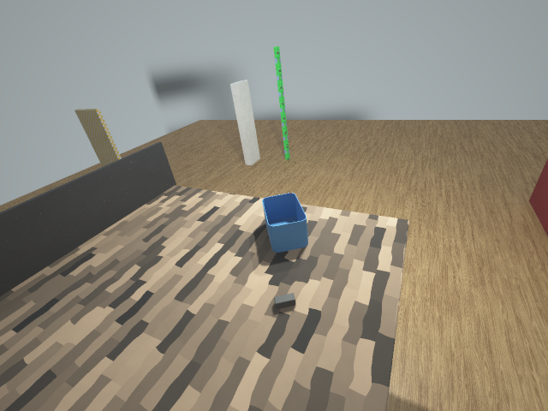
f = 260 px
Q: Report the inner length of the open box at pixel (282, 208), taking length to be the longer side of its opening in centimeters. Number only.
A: 18.9
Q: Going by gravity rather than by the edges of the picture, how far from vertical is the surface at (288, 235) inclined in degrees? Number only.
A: 0
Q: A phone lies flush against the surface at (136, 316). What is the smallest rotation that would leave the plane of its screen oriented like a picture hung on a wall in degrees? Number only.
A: 90
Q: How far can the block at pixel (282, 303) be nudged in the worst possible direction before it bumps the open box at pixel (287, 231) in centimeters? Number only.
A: 19.4
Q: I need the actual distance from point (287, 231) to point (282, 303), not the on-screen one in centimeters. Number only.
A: 23.5
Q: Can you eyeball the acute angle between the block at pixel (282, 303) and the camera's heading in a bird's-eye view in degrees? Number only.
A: 85
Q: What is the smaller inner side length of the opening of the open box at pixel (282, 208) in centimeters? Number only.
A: 12.3
